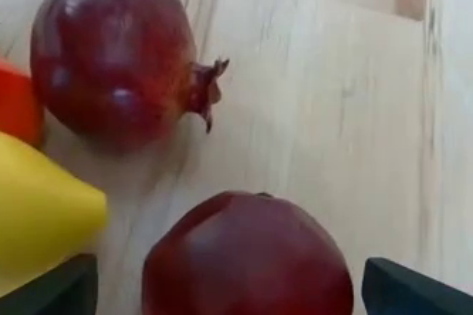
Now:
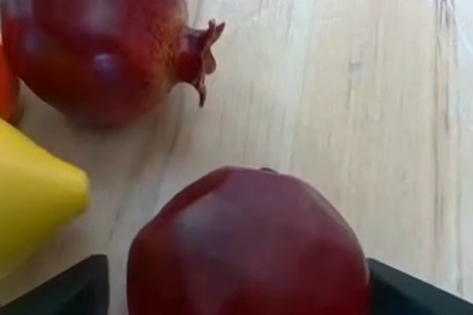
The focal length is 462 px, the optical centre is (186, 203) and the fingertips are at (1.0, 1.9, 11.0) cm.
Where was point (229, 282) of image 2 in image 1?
[229, 295]
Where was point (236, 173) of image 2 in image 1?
[237, 198]
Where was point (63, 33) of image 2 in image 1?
[86, 72]
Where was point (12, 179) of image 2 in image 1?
[41, 201]
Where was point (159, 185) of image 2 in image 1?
[170, 201]
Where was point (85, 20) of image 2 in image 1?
[106, 61]
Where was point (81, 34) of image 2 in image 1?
[102, 73]
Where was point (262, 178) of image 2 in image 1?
[259, 202]
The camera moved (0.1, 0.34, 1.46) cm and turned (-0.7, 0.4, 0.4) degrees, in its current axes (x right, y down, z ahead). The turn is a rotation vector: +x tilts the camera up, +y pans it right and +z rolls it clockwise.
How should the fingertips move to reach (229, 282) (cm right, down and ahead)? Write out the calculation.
In image 1: (229, 295)
Lens distortion: small
Without the rotation = (229, 295) rotated by (0.7, -0.4, -0.4) degrees = (226, 289)
Parallax in y = 289 - 282 = 7 px, too small to triangulate
Depth by eye ≈ 8.0 cm
Right of the camera = (x - centre x) · depth / focal length = (229 - 186) · 8.0 / 462 = 0.7 cm
Down from the camera = (y - centre y) · depth / focal length = (282 - 203) · 8.0 / 462 = 1.4 cm
Offset = (right, down, depth) - fingertips = (0.7, 1.4, 8.0) - (1.0, 1.9, 11.0) = (-0.3, -0.5, -3.0) cm
Between the fingers? maybe
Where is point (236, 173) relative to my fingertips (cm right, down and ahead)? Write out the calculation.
In image 1: (237, 198)
Lens distortion: small
Without the rotation = (237, 198) rotated by (0.7, -0.4, -0.4) degrees = (234, 192)
Parallax in y = 192 - 173 = 19 px
Pixels from centre = 192 - 203 = -11 px
Depth = (focal length · move down - pixels from centre · move ahead) / parallax = (462 · 0.34 - (-11) · 1.46) / 19 = (157.08 - (-16.06)) / 19 = 173.14 / 19 = 9.1 cm
Right of the camera = (x - centre x) · depth / focal length = (236 - 186) · 9.1 / 462 = 1.0 cm
Down from the camera = (y - centre y) · depth / focal length = (173 - 203) · 9.1 / 462 = -0.6 cm
Offset = (right, down, depth) - fingertips = (1.0, -0.6, 9.1) - (1.0, 1.9, 11.0) = (0.0, -2.5, -1.9) cm
Between the fingers? no
